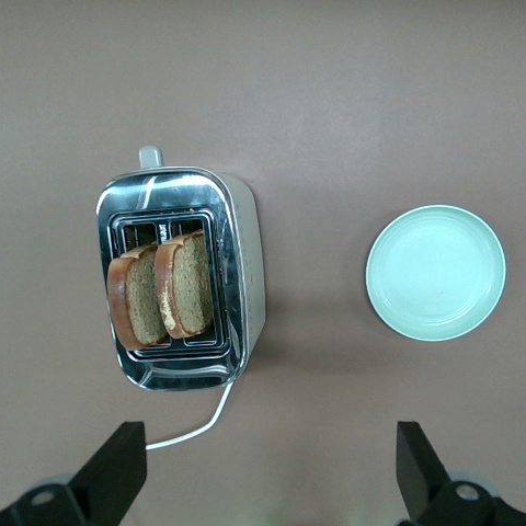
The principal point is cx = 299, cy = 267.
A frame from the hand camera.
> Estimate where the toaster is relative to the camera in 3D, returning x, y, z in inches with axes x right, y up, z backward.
-2.4, 0.2, -19.4
